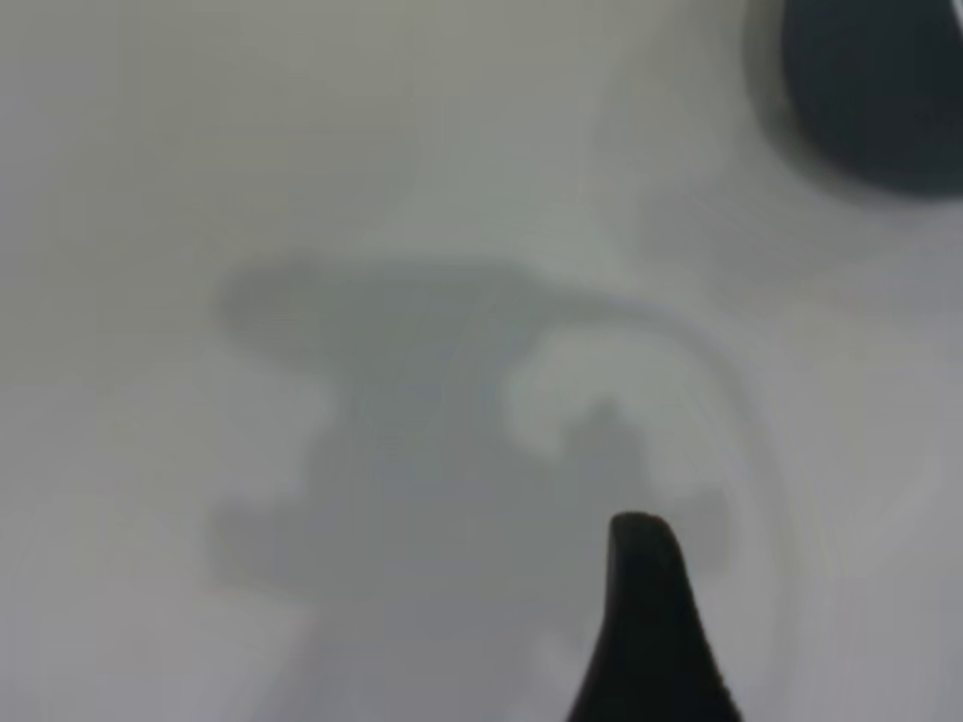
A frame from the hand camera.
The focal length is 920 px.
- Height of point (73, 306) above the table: 0 inches
